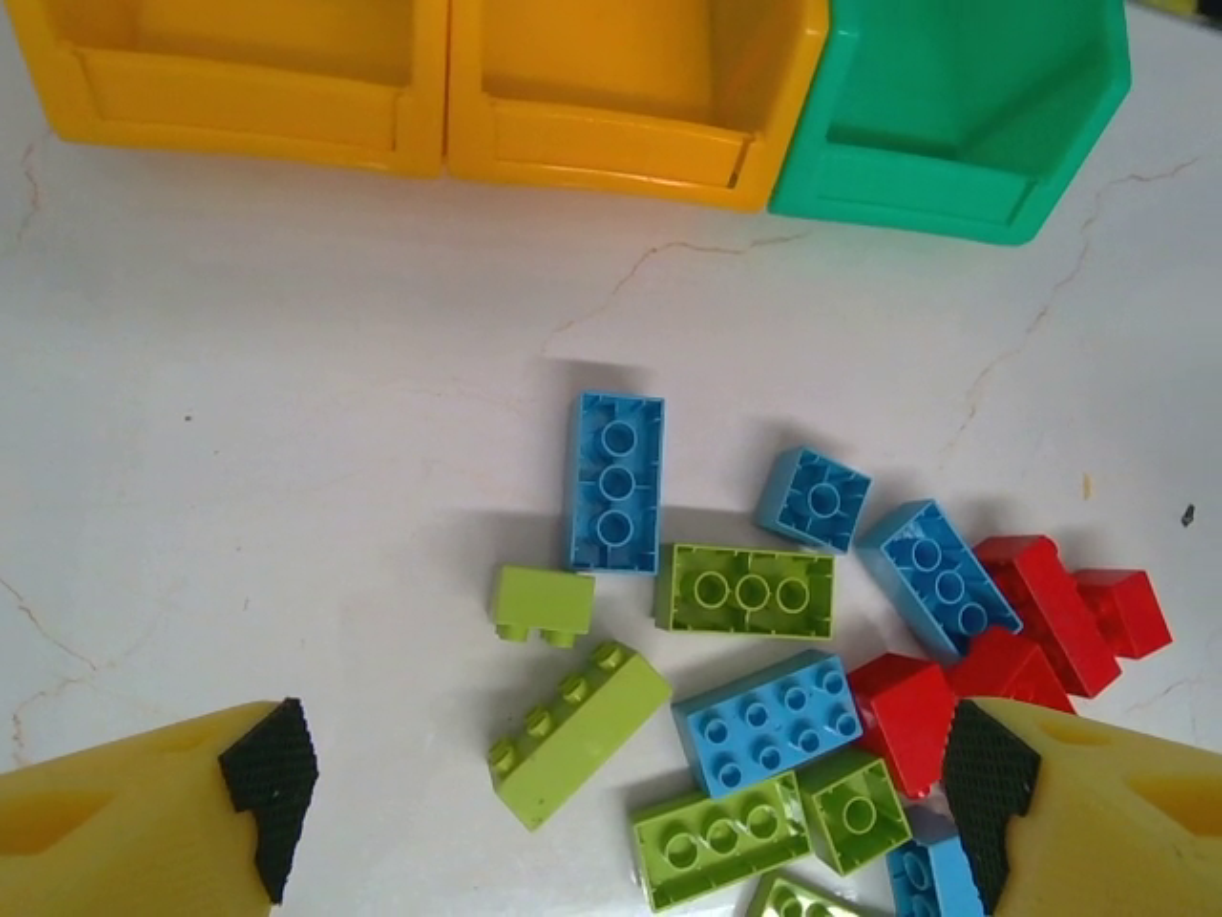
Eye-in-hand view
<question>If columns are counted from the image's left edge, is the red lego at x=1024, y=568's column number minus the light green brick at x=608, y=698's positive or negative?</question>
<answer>Positive</answer>
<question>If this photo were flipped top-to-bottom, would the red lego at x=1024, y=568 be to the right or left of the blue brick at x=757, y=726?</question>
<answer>Right</answer>
